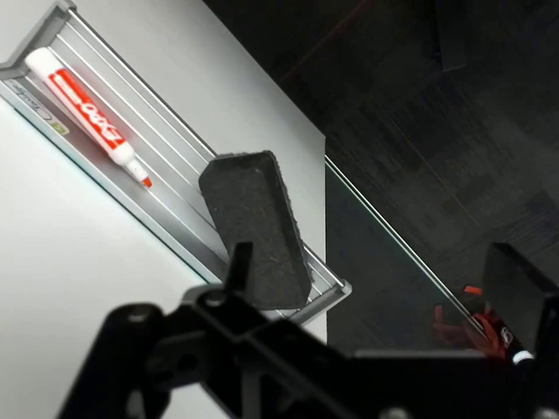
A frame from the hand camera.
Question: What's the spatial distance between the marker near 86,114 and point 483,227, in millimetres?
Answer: It's about 1467 mm.

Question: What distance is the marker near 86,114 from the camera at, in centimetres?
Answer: It's about 30.8 cm away.

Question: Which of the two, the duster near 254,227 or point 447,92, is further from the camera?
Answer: Point 447,92 is farther.

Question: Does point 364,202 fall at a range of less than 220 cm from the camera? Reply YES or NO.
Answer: YES.

